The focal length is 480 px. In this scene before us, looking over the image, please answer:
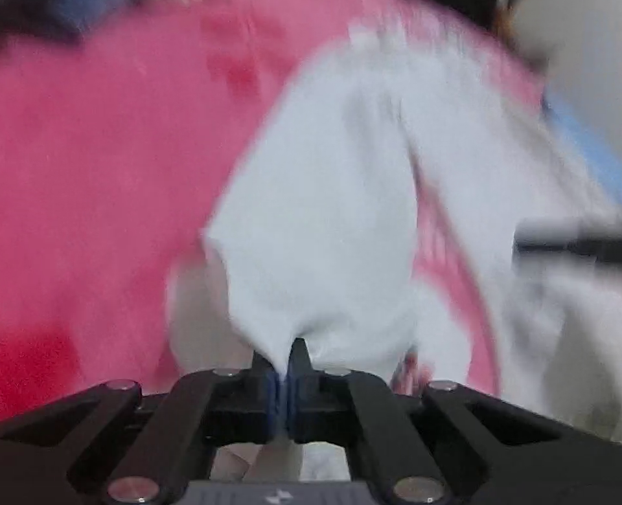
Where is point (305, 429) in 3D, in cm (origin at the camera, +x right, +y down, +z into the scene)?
(-0.1, 3.6, 9.5)

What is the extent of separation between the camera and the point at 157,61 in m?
0.362

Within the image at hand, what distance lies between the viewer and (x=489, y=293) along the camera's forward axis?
1.120 feet

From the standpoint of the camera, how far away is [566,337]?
1.136 ft

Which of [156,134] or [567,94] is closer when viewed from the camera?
[156,134]

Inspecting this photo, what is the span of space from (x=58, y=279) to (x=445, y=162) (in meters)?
0.365

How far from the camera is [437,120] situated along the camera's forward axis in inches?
20.27

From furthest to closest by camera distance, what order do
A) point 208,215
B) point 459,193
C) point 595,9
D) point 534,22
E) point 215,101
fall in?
point 534,22
point 595,9
point 459,193
point 215,101
point 208,215

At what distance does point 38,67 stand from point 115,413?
301 mm

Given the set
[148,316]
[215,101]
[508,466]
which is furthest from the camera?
[215,101]

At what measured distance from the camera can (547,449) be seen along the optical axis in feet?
0.230

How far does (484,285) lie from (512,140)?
36.4 cm

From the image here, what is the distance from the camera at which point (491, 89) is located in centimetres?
70.2

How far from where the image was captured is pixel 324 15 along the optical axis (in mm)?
631

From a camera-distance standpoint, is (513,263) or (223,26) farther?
(223,26)

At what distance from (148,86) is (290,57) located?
20.2 centimetres

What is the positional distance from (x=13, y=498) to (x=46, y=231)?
17.9 cm

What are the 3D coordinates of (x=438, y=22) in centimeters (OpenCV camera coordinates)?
(29.4, -51.1, 97.5)

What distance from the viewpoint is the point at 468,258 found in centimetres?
35.8

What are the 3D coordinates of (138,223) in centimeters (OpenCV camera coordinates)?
(-8.7, -1.5, 23.5)

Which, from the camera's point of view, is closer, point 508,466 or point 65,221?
point 508,466

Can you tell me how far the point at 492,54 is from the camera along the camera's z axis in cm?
106.3

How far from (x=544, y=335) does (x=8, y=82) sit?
42.6 centimetres
